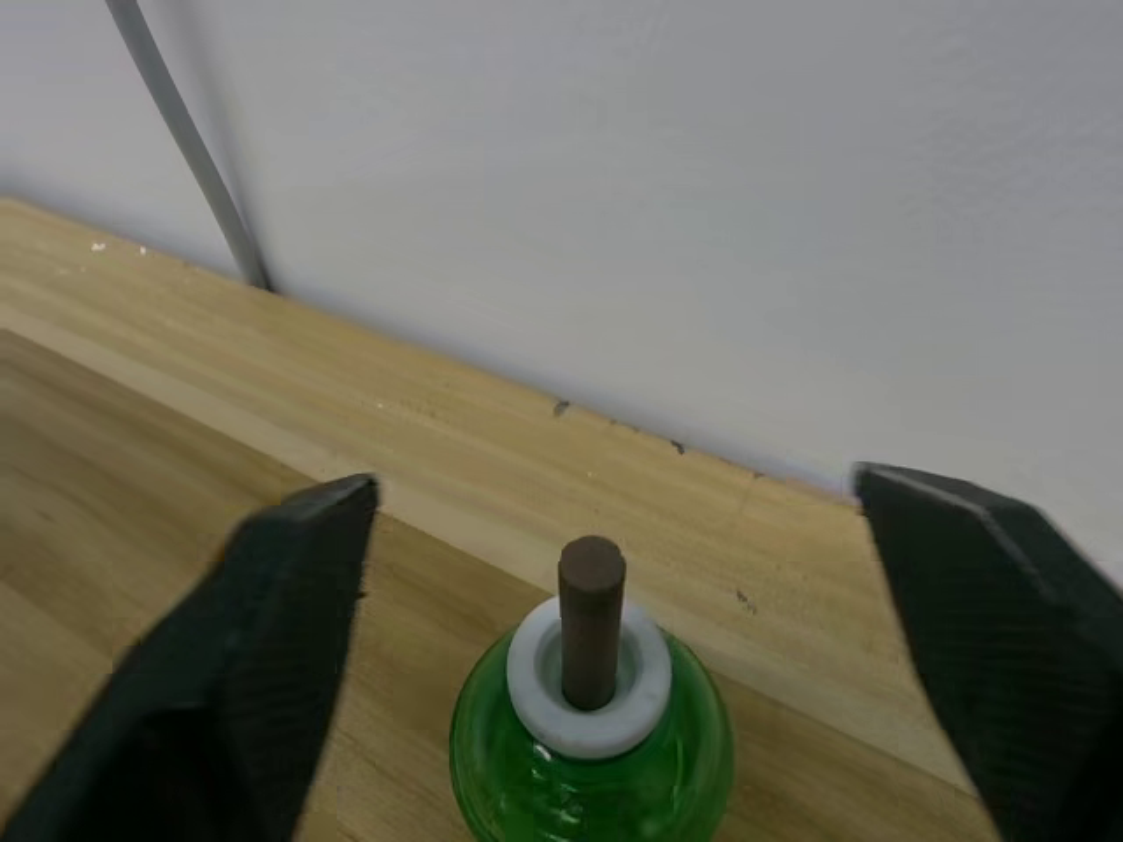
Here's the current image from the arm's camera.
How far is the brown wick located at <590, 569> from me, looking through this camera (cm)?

8.9 cm

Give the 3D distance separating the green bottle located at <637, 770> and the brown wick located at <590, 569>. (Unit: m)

0.032 m

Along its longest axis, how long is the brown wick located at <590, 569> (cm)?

2.4 cm

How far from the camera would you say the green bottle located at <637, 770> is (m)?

0.097 m

